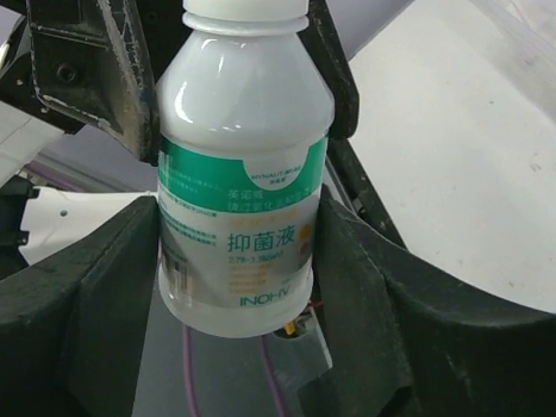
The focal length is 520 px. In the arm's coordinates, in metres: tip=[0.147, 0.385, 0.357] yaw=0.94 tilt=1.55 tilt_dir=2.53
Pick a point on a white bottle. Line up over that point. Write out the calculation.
White bottle: pixel (244, 94)
Spot straight below the gripper: (235, 210)
Gap right in the image ≈ 0.036 m
Gap up in the image ≈ -0.001 m
Image right, in the arm's axes = (cos(yaw), sin(yaw)) = (cos(0.94), sin(0.94)) = (0.590, 0.808)
Image up, in the arm's axes = (-sin(yaw), cos(yaw)) = (-0.808, 0.590)
Move = gap right * image right + gap up * image up = 0.036 * (0.590, 0.808) + (-0.001) * (-0.808, 0.590) = (0.022, 0.028) m
Goal = tip + move = (0.147, 0.385) + (0.022, 0.028) = (0.169, 0.413) m
Distance to move = sqrt(0.022^2 + 0.028^2) = 0.036 m
Lined up already (within 0.02 m)? 0.036 >= 0.02, so no
